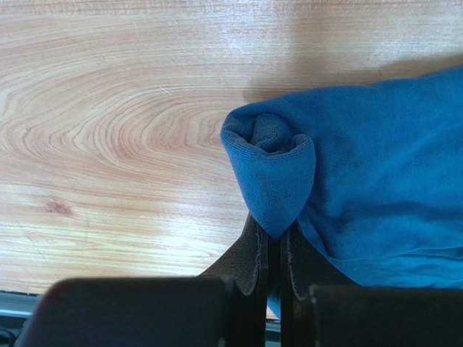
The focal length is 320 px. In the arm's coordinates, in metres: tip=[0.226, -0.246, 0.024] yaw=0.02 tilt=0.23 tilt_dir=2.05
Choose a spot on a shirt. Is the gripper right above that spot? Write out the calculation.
Shirt: pixel (438, 162)
Where the gripper would land: (280, 190)
Error right in the picture ≈ 0.071 m
Error up in the picture ≈ 0.027 m
Picture right, in the arm's axes = (cos(yaw), sin(yaw)) = (cos(0.02), sin(0.02)) = (1.000, 0.020)
Picture up, in the arm's axes = (-sin(yaw), cos(yaw)) = (-0.020, 1.000)
Move = error right · picture right + error up · picture up = 0.071 · (1.000, 0.020) + 0.027 · (-0.020, 1.000) = (0.070, 0.028) m
Target = tip + move = (0.226, -0.246) + (0.070, 0.028) = (0.296, -0.218) m
Length of the move = √(0.070² + 0.028²) = 0.075 m
Lined up (within 0.02 m)? 0.075 ≥ 0.02, so no
